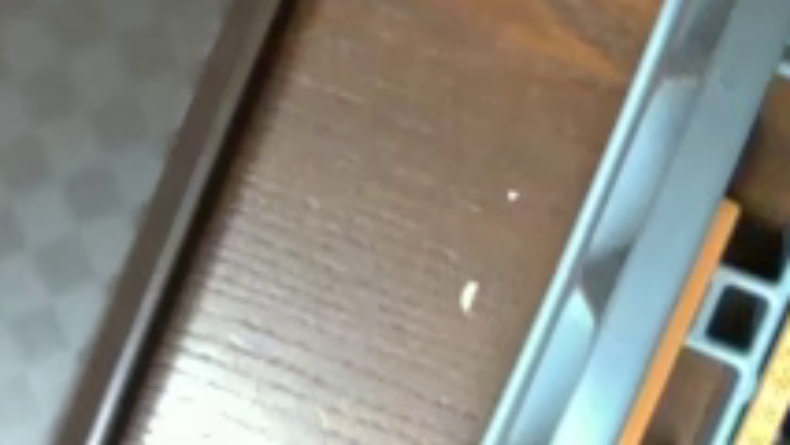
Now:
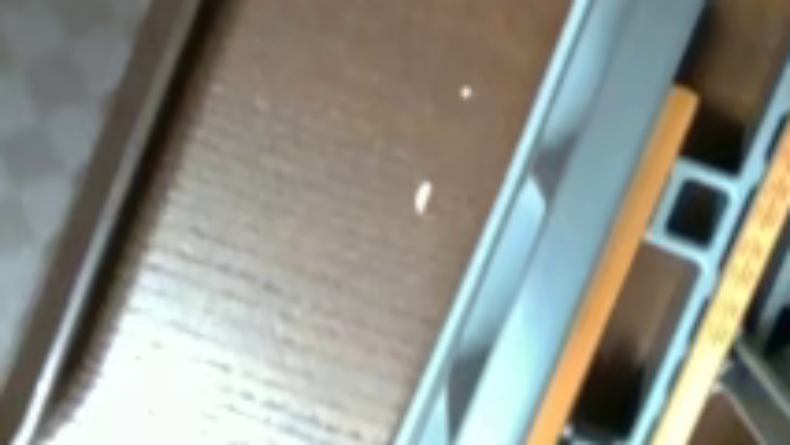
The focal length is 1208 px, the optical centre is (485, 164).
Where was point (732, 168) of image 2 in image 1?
[772, 277]
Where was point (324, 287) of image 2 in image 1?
[370, 381]
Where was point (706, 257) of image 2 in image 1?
[746, 363]
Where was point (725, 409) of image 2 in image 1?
out of view
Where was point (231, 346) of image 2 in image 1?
[278, 437]
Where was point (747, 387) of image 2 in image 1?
out of view
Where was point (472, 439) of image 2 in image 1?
out of view
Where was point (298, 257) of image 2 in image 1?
[346, 351]
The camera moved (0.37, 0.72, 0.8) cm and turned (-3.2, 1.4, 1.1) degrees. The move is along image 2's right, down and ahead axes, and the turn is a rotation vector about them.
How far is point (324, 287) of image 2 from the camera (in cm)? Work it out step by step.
Match in image 1: (370, 381)
Lens distortion: small
With the camera's turn undone = (370, 381) rotated by (3.2, -1.4, -1.1) degrees = (345, 315)
Shift in y = 315 - 287 = 28 px
Pixels from centre = 315 - 164 = 151 px
Depth = (focal length * move down - pixels from centre * move ahead) / shift = (1208 * 0.72 - 151 * 0.8) / 28 = (869.76 - 120.8) / 28 = 748.96 / 28 = 26.7 cm
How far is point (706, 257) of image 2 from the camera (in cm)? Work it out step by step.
Match in image 1: (746, 363)
Lens distortion: small
With the camera's turn undone = (746, 363) rotated by (3.2, -1.4, -1.1) degrees = (717, 289)
Shift in y = 289 - 257 = 32 px
Pixels from centre = 289 - 164 = 125 px
Depth = (focal length * move down - pixels from centre * move ahead) / shift = (1208 * 0.72 - 125 * 0.8) / 32 = (869.76 - 100) / 32 = 769.76 / 32 = 24.1 cm
